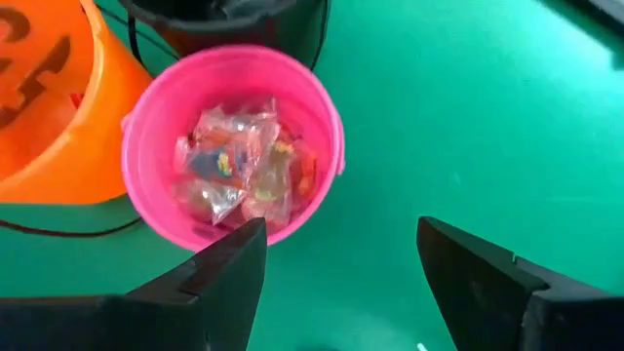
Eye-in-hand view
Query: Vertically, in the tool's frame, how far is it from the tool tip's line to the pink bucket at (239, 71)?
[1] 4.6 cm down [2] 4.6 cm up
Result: 2
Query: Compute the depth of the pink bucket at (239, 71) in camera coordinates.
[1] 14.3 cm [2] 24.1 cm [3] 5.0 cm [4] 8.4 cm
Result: 2
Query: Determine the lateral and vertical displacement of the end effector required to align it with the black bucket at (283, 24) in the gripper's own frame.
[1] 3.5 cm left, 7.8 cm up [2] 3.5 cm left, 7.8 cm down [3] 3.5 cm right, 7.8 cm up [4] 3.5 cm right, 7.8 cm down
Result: 1
